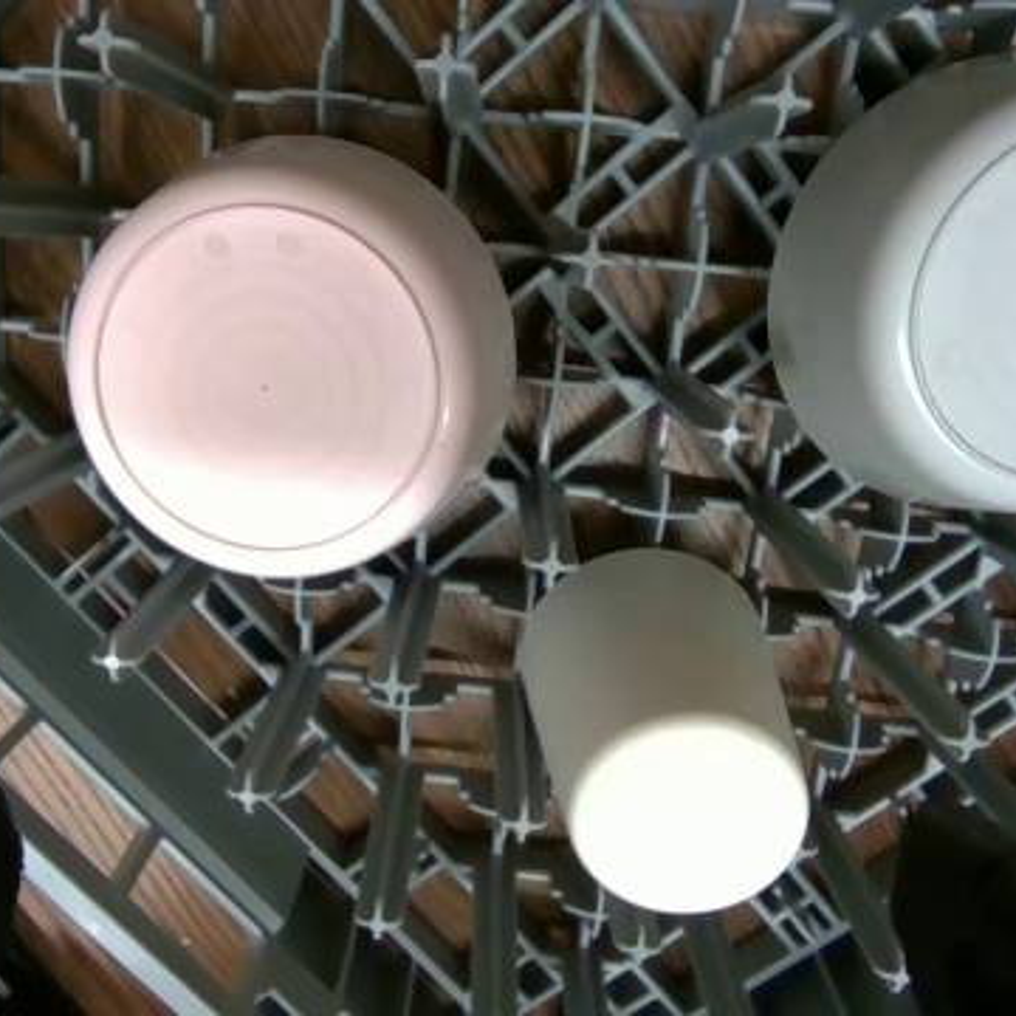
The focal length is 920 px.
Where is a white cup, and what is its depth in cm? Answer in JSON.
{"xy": [656, 695], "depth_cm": 21.6}
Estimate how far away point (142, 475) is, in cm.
21.8
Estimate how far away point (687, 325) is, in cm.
28.5
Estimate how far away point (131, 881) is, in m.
0.270
